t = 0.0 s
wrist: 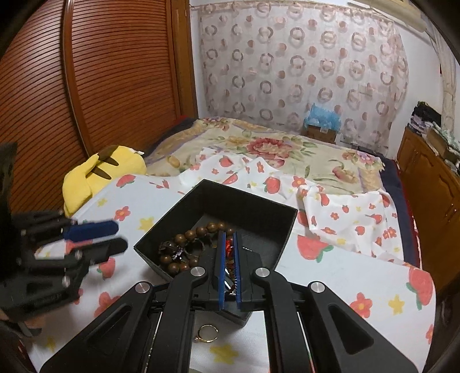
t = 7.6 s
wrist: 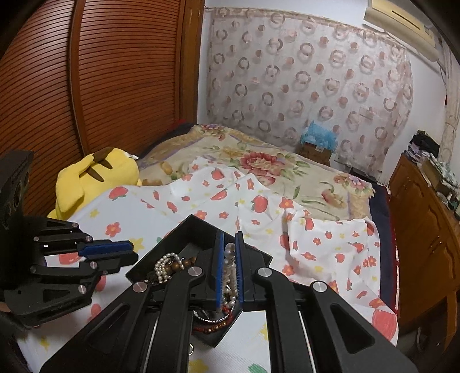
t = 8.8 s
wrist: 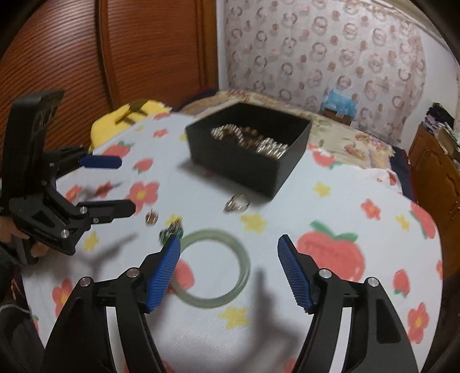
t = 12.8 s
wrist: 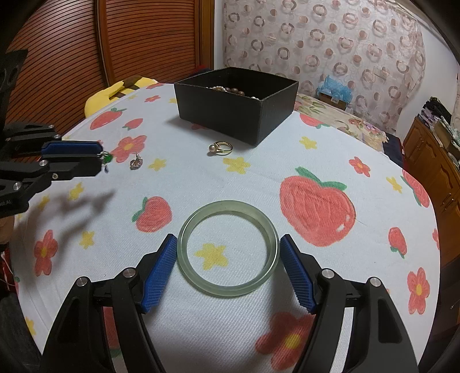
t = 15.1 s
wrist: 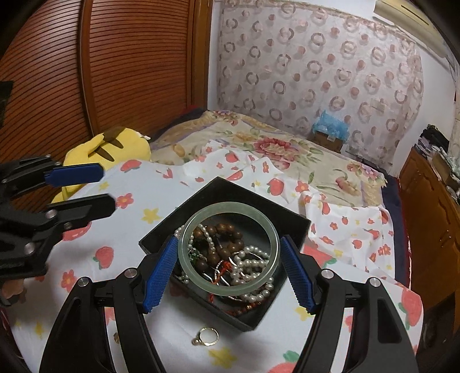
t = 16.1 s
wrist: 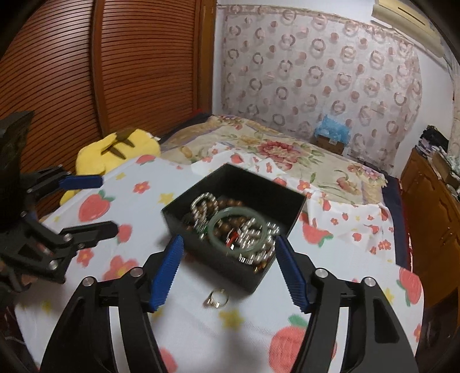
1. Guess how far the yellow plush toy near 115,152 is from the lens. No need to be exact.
559mm or so.
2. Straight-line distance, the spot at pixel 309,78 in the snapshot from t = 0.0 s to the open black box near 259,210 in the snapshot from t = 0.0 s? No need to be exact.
Somewhere around 1826mm.
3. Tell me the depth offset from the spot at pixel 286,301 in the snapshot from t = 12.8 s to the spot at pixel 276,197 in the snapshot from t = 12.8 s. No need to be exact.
The spot at pixel 276,197 in the snapshot from t = 12.8 s is 53mm farther back.
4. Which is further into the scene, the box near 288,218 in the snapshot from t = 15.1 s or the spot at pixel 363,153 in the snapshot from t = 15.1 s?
the spot at pixel 363,153 in the snapshot from t = 15.1 s
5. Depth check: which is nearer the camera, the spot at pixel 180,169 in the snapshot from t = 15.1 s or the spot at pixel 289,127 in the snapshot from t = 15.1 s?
The spot at pixel 180,169 in the snapshot from t = 15.1 s is nearer the lens.
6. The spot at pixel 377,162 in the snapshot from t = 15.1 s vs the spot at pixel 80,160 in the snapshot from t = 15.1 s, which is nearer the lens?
It looks like the spot at pixel 80,160 in the snapshot from t = 15.1 s is nearer.
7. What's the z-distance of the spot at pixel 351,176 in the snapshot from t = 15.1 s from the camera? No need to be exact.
I'd estimate 858mm.
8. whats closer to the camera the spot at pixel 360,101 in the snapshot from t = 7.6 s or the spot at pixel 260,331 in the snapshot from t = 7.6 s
I'd say the spot at pixel 260,331 in the snapshot from t = 7.6 s.
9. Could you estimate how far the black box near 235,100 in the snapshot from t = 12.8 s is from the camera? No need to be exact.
About 163mm.
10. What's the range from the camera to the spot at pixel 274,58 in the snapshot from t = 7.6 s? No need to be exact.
Somewhere near 1385mm.
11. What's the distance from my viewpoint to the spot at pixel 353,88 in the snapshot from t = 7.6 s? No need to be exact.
1180mm from the camera.
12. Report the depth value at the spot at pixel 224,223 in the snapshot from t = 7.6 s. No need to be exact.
That's 584mm.
